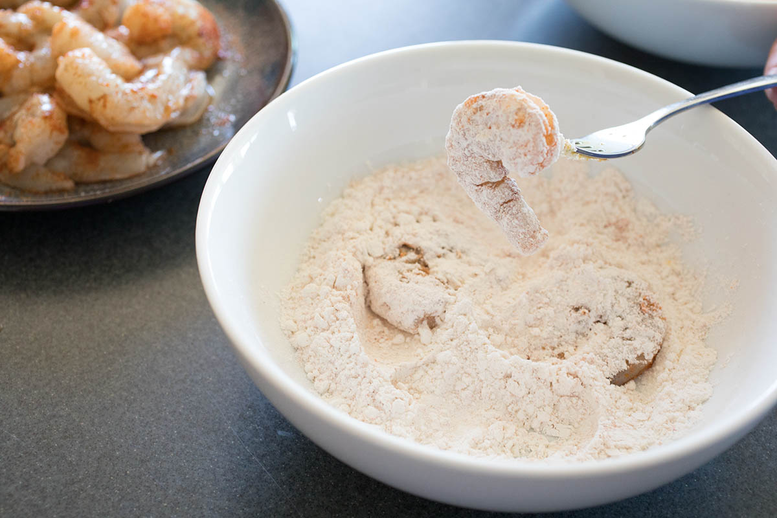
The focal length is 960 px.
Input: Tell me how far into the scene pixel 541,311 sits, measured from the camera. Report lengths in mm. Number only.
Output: 371
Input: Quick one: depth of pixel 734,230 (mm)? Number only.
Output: 382
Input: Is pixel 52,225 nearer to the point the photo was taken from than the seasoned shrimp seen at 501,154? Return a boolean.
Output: false
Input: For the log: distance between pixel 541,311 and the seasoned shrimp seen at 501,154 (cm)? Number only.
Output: 6.6
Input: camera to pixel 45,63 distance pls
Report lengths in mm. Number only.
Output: 463
